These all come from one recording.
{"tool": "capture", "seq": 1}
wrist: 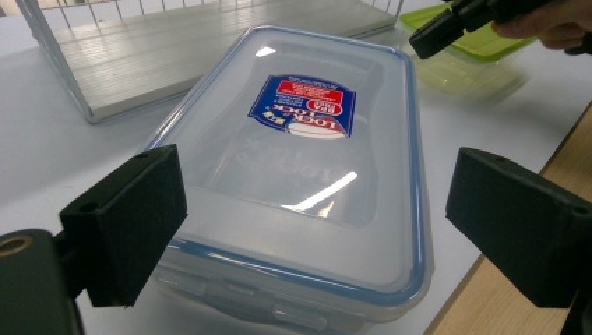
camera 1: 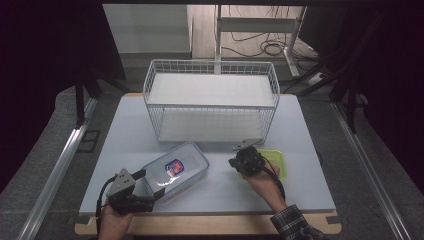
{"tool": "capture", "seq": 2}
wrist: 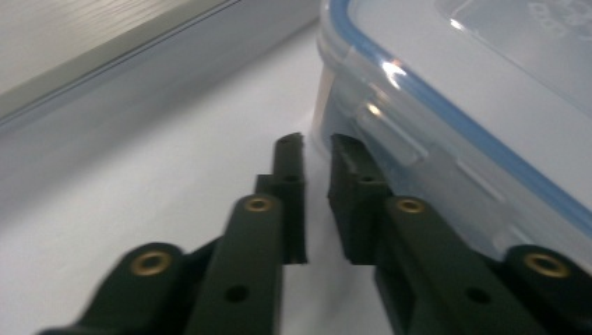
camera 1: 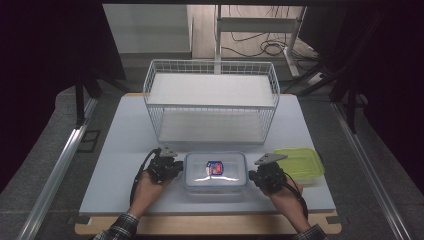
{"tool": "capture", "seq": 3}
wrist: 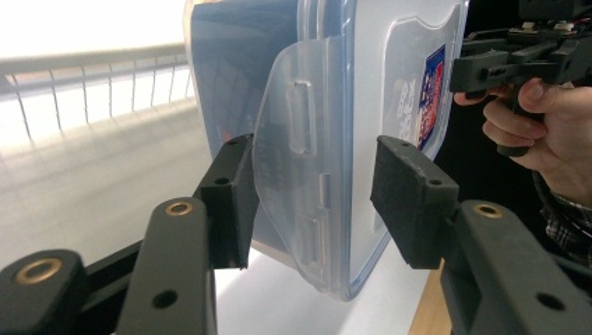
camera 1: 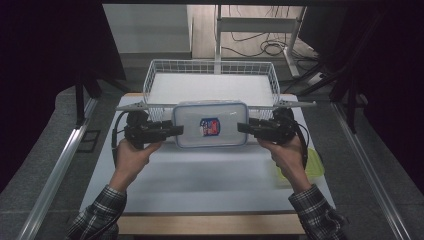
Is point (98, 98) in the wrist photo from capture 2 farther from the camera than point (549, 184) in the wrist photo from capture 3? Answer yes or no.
No.

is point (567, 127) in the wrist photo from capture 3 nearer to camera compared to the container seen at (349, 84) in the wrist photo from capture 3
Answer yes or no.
No.

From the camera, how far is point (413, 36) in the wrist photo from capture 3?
0.162 m.

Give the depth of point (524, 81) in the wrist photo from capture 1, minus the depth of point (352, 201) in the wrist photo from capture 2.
0.279 m.

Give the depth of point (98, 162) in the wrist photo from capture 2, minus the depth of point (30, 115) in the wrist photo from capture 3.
-0.173 m.

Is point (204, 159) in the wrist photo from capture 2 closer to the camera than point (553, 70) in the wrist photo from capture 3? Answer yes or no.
Yes.

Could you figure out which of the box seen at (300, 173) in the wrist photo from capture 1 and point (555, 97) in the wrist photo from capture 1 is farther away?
Point (555, 97) in the wrist photo from capture 1.

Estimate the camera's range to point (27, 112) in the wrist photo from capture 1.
0.237 m.

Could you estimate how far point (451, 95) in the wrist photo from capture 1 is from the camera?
0.322 m.

